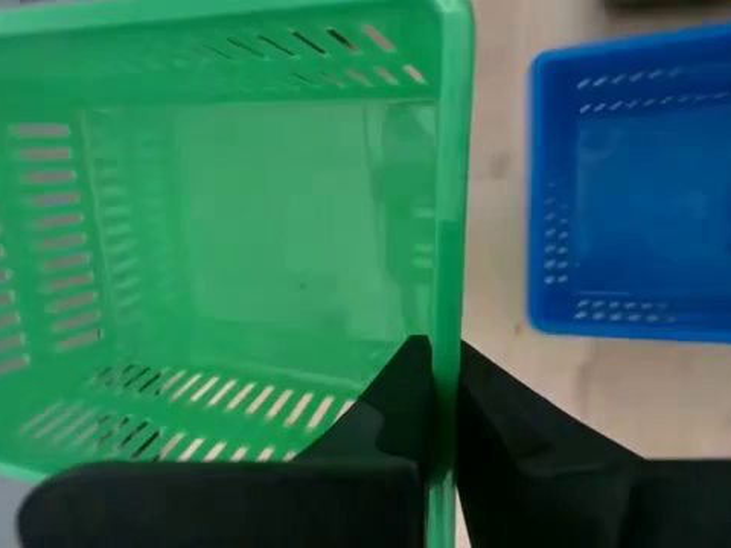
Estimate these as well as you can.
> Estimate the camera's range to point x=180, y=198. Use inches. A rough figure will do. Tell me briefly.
Looking through the camera, point x=180, y=198 is about 8 inches away.
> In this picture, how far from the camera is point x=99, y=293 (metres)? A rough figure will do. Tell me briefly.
The z-distance from the camera to point x=99, y=293 is 0.21 metres.
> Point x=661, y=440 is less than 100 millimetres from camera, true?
No
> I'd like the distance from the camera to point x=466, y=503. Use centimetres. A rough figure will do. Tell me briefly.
Seen from the camera, point x=466, y=503 lies at a depth of 8 centimetres.
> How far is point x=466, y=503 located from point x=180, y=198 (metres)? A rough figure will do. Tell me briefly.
From point x=466, y=503 to point x=180, y=198 it is 0.16 metres.
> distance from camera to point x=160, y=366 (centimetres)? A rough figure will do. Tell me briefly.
In camera coordinates, point x=160, y=366 has a depth of 21 centimetres.
